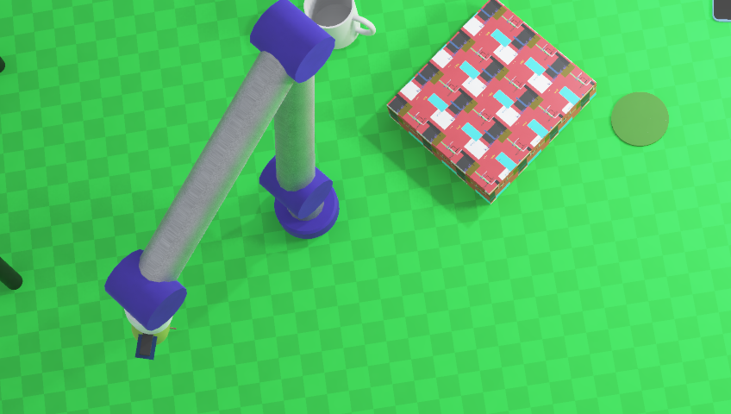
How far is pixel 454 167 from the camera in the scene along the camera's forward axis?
308.3cm

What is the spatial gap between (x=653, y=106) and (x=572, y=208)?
214 mm

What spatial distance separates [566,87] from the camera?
307.7 centimetres

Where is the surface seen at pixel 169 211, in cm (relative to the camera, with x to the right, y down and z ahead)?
(-26.8, 0.6, 264.3)

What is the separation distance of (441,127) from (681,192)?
39.4 cm

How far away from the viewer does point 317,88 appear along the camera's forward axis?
10.448 ft

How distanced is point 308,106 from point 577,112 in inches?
22.95

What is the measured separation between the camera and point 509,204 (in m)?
3.09

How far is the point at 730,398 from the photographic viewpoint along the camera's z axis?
116.78 inches

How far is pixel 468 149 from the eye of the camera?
10.055 ft

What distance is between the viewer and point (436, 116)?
3086 millimetres

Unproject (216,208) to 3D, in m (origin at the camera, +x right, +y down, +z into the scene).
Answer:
(-0.203, 0.002, 2.638)

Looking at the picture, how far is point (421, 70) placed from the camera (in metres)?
3.11

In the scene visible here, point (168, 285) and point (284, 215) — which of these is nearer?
point (168, 285)

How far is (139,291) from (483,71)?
2.467 ft

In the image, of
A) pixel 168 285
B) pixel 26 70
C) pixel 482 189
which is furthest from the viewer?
pixel 26 70
